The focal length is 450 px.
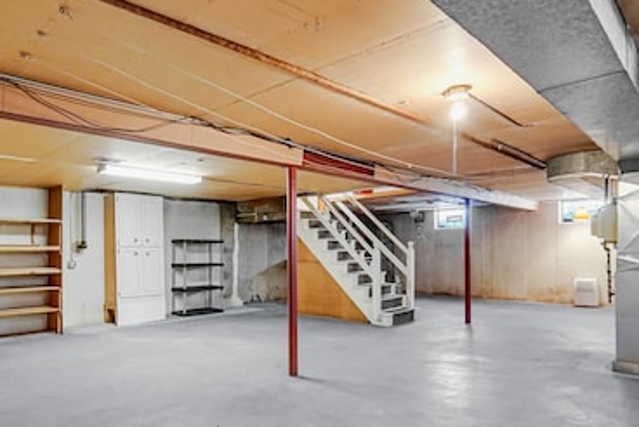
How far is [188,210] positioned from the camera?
27.4 ft

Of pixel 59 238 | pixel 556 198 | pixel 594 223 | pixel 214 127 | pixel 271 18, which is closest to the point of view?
pixel 271 18

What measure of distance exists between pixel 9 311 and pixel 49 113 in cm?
404

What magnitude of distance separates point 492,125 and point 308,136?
1518 mm

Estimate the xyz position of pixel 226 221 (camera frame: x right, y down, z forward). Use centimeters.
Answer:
(-190, 18, 895)

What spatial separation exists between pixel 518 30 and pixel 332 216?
6.81 metres

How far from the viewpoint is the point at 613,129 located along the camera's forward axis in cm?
324

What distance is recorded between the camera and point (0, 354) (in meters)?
4.66

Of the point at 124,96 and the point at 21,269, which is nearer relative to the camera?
the point at 124,96

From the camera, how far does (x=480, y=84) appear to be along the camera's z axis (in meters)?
2.96

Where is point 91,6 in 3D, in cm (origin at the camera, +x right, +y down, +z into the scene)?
(-96, -86, 189)

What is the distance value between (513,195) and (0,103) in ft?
26.8

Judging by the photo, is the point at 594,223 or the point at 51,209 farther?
the point at 51,209

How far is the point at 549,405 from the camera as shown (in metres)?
3.39

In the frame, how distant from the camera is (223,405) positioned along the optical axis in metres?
3.18

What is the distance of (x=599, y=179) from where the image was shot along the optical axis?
6.41 metres

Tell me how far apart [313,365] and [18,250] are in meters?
4.36

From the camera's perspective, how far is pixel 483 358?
4.87 meters

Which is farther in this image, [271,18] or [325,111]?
[325,111]

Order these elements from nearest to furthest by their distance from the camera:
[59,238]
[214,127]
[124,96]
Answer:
[124,96] < [214,127] < [59,238]

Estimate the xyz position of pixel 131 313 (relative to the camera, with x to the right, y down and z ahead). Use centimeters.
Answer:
(-298, 157, 675)

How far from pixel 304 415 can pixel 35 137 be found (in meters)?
3.13

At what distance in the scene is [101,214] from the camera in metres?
7.00
